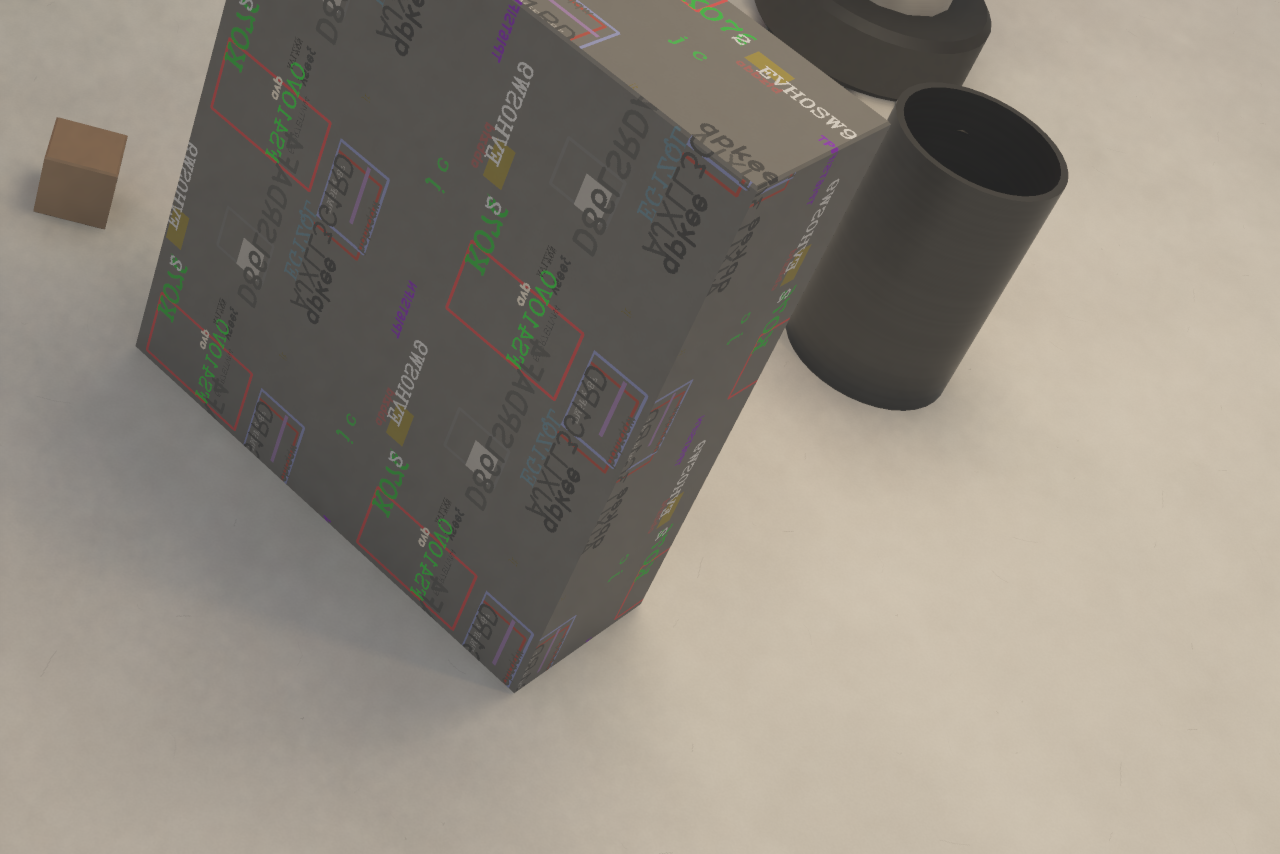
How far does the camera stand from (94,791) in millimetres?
565

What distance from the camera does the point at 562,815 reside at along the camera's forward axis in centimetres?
61.5

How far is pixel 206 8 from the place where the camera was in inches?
33.31

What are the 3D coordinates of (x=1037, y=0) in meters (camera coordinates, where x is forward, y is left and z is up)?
(1.117, -0.209, 0.224)

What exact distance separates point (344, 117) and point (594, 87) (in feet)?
0.302

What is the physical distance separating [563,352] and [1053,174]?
276mm

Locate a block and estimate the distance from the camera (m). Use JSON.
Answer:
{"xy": [80, 173], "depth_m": 0.712}

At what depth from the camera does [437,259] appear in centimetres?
59.3

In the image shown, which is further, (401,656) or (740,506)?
(740,506)

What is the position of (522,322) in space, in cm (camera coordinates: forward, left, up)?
(58.2, 3.2, 2.9)

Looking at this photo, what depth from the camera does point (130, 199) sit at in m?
0.745

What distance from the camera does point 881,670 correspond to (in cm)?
70.5

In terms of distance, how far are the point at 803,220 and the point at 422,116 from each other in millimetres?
108

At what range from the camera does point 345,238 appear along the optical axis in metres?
0.613

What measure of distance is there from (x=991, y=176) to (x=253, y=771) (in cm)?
37.8

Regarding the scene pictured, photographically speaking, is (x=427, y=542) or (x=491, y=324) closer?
(x=491, y=324)

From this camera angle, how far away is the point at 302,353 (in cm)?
64.3

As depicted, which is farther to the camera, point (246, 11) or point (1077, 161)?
point (1077, 161)
